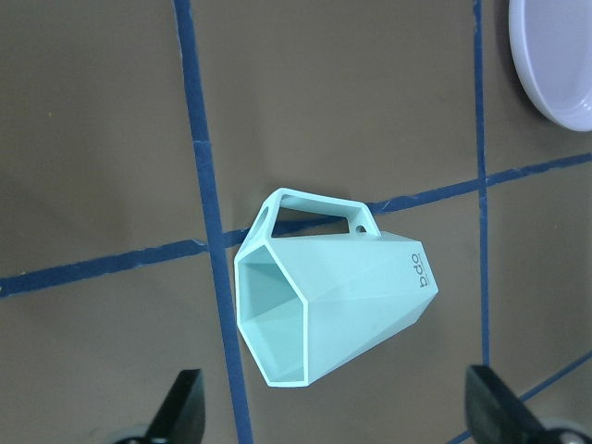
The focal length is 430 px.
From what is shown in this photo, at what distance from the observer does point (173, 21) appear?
0.755 feet

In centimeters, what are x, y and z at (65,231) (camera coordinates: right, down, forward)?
(-11.7, 0.4, 21.6)

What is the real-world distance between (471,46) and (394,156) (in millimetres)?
118

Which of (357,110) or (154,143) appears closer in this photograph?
(154,143)

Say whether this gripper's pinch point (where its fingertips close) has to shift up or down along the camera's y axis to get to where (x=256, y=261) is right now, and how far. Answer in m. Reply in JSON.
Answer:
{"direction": "up", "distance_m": 0.034}

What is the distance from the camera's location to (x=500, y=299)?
0.408 metres

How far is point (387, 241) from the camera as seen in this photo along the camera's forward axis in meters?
0.259

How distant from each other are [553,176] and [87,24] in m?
0.421

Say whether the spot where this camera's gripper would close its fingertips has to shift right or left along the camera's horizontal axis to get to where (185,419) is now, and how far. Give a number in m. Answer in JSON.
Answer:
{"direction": "left", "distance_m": 0.045}

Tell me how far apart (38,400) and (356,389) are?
0.212 metres

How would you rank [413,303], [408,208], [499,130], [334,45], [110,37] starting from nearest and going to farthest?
[110,37] < [413,303] < [334,45] < [408,208] < [499,130]

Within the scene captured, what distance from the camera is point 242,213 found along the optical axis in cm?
26.3

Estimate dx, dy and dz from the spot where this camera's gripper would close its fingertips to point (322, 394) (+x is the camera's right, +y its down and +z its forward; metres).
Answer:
(0.005, 0.067, 0.152)

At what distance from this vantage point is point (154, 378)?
0.812ft

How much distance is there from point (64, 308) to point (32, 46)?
0.420ft

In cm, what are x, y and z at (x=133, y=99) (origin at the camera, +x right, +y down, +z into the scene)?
(-8.6, -6.5, 22.5)

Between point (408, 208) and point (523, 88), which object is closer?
point (408, 208)

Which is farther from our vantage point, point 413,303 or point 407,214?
point 407,214

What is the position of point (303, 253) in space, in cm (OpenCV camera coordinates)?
(0.3, 1.6, 22.4)

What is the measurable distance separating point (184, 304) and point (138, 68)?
0.132 metres

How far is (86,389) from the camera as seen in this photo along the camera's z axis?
22.9 cm

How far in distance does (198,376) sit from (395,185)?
22.6 centimetres

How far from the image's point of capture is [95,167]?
0.720 ft

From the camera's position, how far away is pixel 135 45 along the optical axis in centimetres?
22.2

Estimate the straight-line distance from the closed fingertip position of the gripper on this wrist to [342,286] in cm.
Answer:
6.6

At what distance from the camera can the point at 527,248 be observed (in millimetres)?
419

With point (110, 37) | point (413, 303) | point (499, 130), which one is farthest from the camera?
point (499, 130)
